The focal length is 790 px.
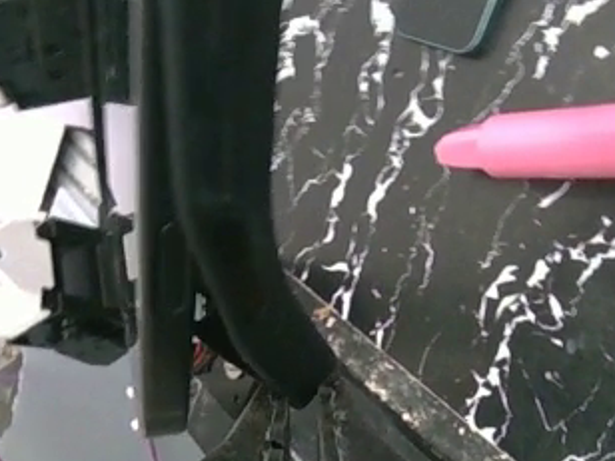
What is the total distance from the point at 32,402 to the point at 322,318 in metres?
0.439

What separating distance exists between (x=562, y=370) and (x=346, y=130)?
0.214m

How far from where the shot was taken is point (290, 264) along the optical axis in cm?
53.3

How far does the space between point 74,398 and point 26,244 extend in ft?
0.959

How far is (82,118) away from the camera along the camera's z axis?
0.815 m

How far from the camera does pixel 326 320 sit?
506mm

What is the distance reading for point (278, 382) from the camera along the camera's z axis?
12.5 centimetres

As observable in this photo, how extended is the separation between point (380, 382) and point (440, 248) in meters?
0.089

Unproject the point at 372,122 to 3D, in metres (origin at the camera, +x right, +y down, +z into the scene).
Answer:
(0.040, -0.066, 0.494)

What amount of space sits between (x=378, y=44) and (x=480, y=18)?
3.19 inches

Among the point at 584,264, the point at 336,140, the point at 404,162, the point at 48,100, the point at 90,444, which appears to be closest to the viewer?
the point at 48,100

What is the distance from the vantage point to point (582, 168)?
358mm

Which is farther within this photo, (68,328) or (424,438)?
(68,328)

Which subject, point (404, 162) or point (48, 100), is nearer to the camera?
point (48, 100)

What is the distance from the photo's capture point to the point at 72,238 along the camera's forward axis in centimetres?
51.5

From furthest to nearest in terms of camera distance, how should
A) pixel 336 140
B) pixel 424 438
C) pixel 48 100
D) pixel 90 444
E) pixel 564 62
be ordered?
pixel 90 444, pixel 336 140, pixel 424 438, pixel 564 62, pixel 48 100

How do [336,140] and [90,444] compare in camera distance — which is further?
[90,444]

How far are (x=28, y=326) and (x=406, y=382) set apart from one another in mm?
236

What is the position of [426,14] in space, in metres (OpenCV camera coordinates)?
(0.070, -0.125, 0.468)

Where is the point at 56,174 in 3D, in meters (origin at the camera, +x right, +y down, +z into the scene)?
(-0.262, -0.057, 0.826)

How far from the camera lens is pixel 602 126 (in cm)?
34.5

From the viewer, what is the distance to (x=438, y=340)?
43.0cm

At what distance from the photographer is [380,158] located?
48.3 centimetres
